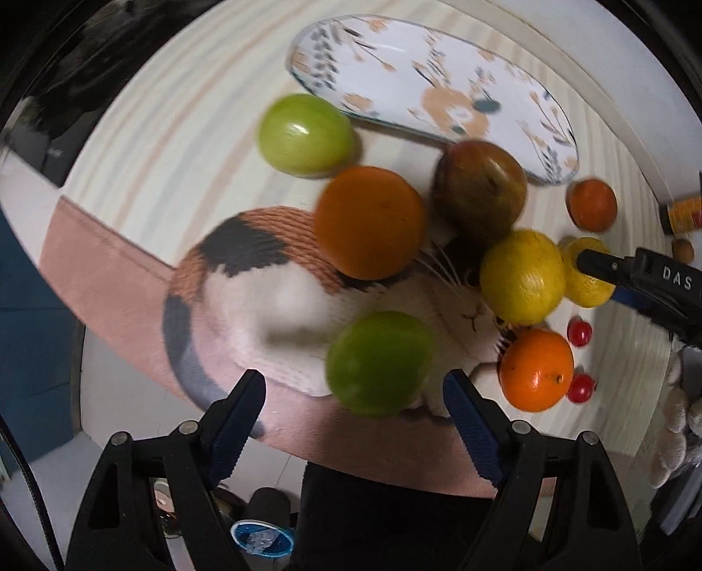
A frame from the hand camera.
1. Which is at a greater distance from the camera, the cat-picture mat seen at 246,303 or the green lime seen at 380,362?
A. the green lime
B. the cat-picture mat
B
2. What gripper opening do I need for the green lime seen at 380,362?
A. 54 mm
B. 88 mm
A
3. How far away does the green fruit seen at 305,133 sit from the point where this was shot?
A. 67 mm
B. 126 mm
B
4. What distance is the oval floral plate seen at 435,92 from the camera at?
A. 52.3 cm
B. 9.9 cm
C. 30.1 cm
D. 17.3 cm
D
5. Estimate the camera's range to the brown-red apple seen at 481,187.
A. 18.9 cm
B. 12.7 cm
B
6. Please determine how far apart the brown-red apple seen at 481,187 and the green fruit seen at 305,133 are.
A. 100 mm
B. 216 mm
A
